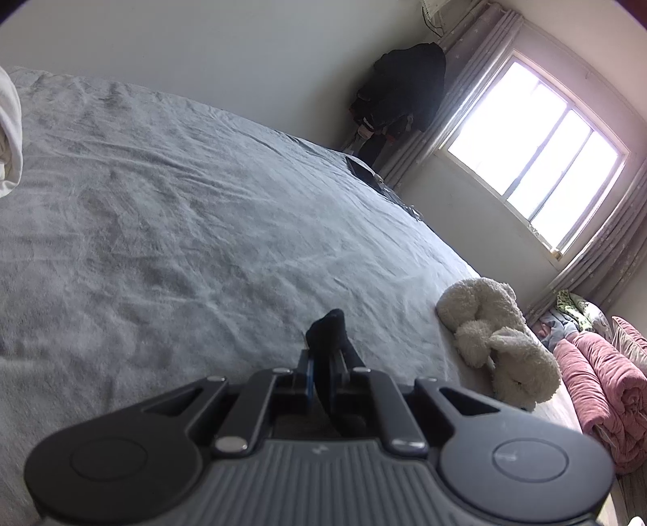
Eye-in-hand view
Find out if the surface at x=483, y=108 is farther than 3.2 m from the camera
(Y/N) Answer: N
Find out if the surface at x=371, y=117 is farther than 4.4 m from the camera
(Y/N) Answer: N
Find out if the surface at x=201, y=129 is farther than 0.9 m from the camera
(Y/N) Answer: N
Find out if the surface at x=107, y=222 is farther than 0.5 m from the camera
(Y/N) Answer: N
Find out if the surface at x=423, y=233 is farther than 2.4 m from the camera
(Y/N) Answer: N
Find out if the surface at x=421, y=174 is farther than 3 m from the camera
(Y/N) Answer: N
